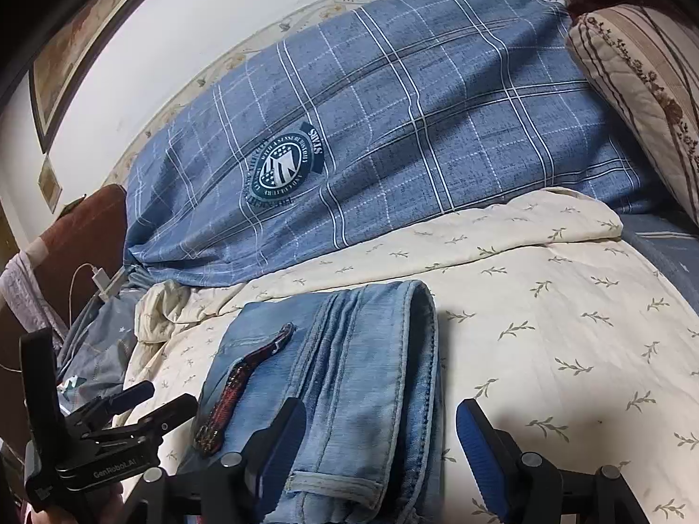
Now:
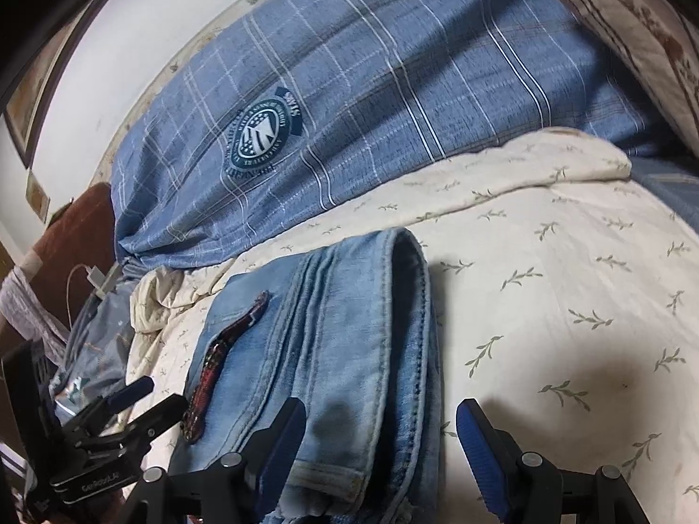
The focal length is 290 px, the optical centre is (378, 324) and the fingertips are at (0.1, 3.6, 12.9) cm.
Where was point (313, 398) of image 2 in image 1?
[334, 423]
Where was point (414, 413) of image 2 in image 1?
[422, 438]
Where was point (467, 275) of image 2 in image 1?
[469, 324]
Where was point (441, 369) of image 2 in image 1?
[443, 404]
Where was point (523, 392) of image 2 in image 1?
[512, 426]
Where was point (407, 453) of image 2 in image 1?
[416, 472]
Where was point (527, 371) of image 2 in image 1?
[517, 409]
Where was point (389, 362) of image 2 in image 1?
[402, 396]
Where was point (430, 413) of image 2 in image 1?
[434, 440]
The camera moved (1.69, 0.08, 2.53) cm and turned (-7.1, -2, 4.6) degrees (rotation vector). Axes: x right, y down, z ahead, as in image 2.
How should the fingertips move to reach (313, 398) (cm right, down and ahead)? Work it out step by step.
In image 1: (334, 423)
Lens distortion: small
Corrected for the turn = (334, 423) rotated by (7.1, 2, -4.6) degrees = (352, 387)
Shift in x = 352 - 313 = 39 px
Pixels from centre = 352 - 378 = -26 px
Depth = (focal length × move right - pixels from centre × move ahead) / shift = (290 × 1.69 - (-26) × 2.53) / 39 = (490.1 - (-65.78)) / 39 = 555.88 / 39 = 14.3 cm
Right of the camera ≈ -3.3 cm
Down from the camera ≈ 3.8 cm
Offset = (right, down, depth) - fingertips = (-3.3, 3.8, 14.3) - (0.1, 3.6, 12.9) = (-3.4, 0.2, 1.4) cm
Is that point where the fingertips would close? maybe
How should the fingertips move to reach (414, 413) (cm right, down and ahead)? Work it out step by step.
In image 1: (422, 438)
Lens distortion: too large to triangulate
Depth ≈ 12.8 cm
Right of the camera ≈ 1.7 cm
Down from the camera ≈ 4.1 cm
Offset = (right, down, depth) - fingertips = (1.7, 4.1, 12.8) - (0.1, 3.6, 12.9) = (1.6, 0.5, -0.1) cm
Is that point where the fingertips would close? yes
